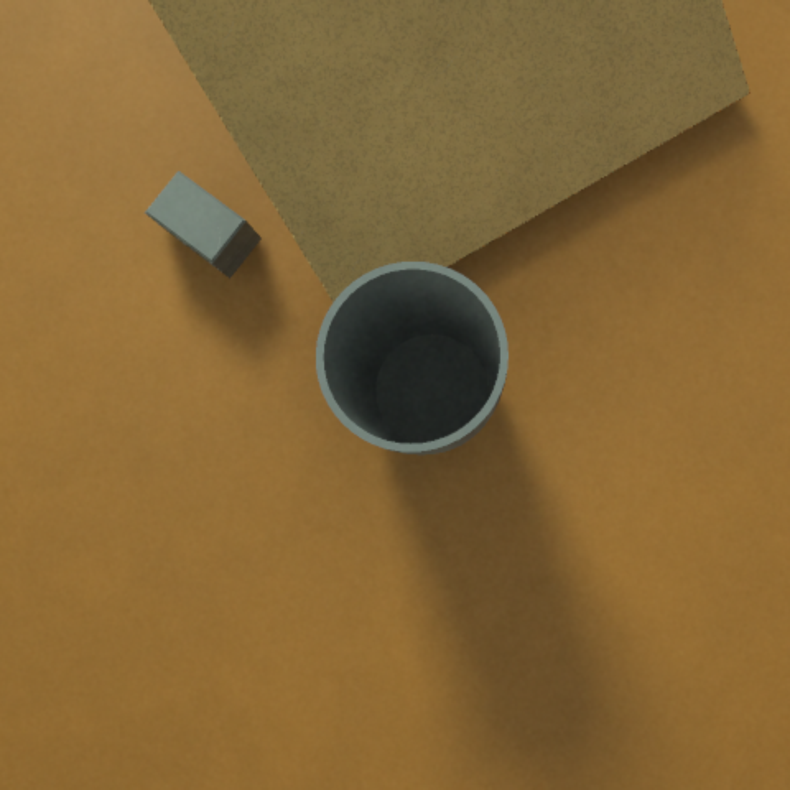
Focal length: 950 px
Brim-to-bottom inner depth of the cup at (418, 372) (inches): 3.0 in
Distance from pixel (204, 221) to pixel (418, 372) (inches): 3.6 in
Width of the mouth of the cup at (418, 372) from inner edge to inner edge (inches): 1.9 in
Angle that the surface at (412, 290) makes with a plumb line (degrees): 3 degrees
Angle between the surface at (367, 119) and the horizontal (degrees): 36 degrees
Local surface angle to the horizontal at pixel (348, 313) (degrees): 88 degrees
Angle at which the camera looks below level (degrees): 80 degrees
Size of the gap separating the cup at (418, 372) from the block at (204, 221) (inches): 2.4 in
